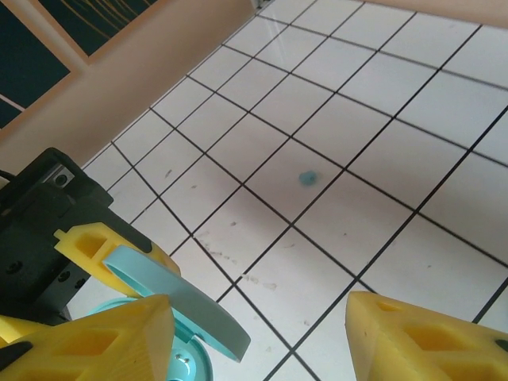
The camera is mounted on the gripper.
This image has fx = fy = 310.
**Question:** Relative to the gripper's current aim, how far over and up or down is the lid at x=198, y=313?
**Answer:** 0.019 m left / 0.004 m down

